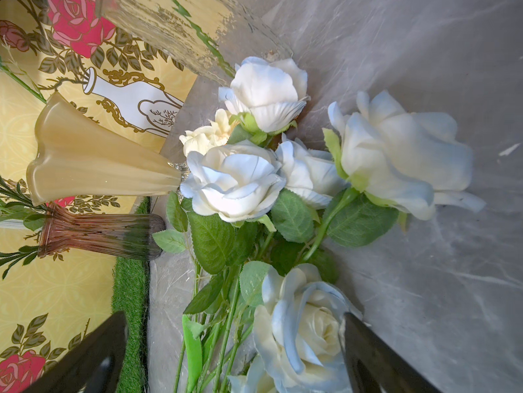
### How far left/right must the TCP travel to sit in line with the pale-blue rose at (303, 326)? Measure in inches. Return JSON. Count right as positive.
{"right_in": 1.9}

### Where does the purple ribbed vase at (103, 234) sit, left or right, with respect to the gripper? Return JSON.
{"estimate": "left"}

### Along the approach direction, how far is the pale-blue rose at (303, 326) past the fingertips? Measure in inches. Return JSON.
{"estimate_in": 1.4}

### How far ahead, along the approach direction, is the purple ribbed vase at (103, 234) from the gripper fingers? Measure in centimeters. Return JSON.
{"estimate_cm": 30.0}

